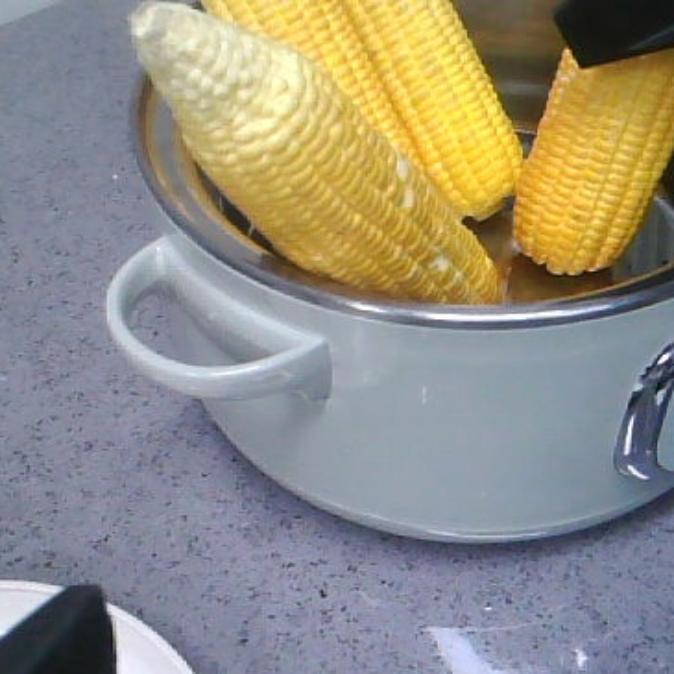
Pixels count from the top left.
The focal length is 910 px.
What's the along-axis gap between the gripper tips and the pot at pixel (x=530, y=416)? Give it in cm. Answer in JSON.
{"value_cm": 14.8}
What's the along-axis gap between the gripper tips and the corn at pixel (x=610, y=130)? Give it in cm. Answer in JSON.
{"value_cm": 24.2}
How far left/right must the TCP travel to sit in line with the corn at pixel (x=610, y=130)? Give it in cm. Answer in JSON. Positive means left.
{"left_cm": -7.9}
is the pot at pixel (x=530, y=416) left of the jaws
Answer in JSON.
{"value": false}
